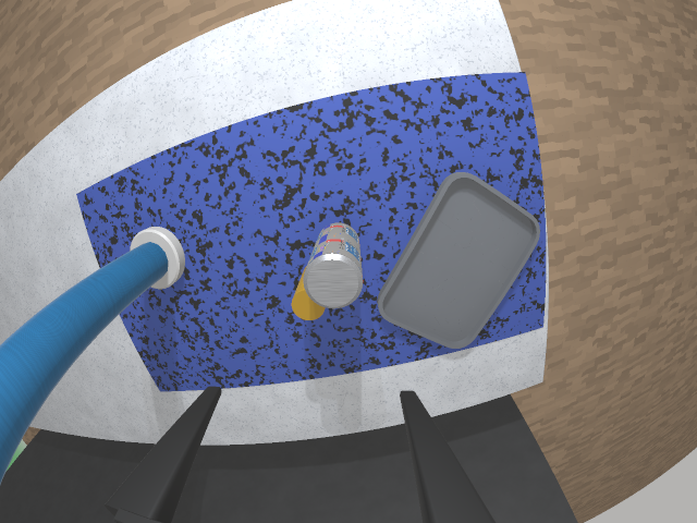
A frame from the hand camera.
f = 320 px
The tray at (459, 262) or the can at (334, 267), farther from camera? tray
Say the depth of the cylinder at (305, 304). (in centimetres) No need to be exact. 34
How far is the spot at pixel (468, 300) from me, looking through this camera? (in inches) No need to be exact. 17
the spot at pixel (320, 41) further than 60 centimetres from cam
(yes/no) No
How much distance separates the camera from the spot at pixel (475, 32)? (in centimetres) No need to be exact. 31
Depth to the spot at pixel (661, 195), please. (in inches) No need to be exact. 43
